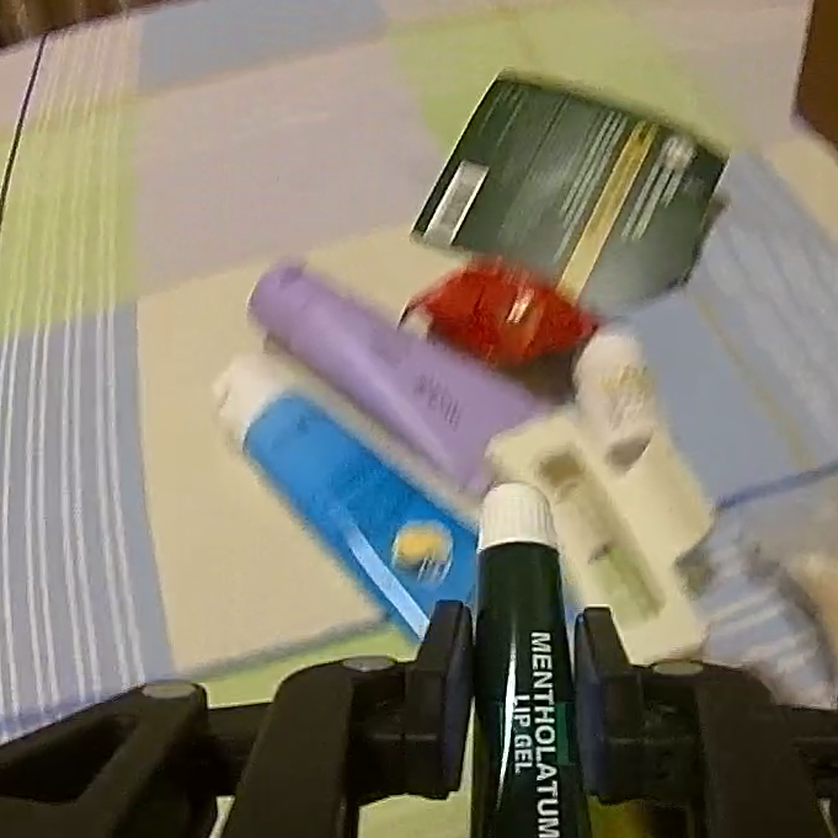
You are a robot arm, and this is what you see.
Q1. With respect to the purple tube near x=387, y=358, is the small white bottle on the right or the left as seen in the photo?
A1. right

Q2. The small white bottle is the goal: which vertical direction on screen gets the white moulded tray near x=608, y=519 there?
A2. up

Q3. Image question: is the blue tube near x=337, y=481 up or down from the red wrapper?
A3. down

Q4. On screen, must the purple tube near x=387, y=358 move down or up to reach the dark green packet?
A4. up

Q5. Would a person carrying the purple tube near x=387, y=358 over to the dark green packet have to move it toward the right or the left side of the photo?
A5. right

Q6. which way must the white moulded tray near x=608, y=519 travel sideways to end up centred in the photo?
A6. left

